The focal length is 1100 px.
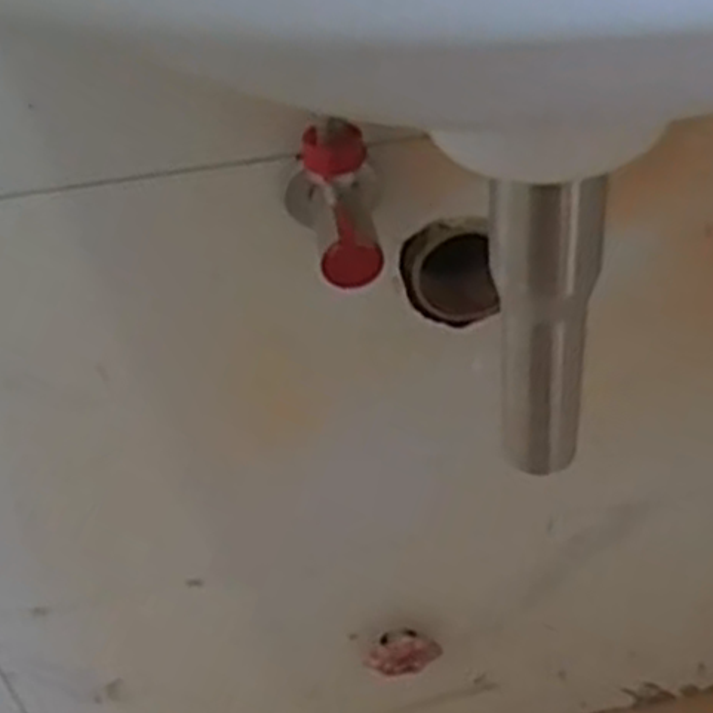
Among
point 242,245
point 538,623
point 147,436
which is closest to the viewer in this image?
point 242,245

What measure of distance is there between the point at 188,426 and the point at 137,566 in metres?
0.13

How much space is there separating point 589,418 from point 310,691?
1.040ft

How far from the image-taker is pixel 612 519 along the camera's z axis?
2.427 feet

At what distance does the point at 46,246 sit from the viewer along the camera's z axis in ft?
1.86

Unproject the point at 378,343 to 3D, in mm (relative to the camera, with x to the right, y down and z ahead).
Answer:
(12, -7, 606)

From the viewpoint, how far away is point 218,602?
0.74 metres

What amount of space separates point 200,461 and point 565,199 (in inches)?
13.72

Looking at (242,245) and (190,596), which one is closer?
(242,245)

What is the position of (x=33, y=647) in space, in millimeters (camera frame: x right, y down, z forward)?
(-218, 196, 747)

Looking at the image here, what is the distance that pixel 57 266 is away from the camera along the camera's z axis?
57.4 centimetres

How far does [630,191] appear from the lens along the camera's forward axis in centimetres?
56.3

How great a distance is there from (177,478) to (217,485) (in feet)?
0.08

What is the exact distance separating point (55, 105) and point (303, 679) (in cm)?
46.5

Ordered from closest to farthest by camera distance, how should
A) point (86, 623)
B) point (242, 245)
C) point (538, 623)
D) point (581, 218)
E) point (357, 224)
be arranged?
point (581, 218)
point (357, 224)
point (242, 245)
point (86, 623)
point (538, 623)

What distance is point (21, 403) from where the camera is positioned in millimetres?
608

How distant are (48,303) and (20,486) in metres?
0.13

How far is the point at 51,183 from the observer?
552mm

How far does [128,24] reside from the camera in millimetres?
522

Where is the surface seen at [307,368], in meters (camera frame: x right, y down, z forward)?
(-0.027, 0.007, 0.609)

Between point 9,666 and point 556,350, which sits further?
point 9,666

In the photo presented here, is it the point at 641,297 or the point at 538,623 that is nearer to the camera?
the point at 641,297

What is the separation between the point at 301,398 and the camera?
622 millimetres
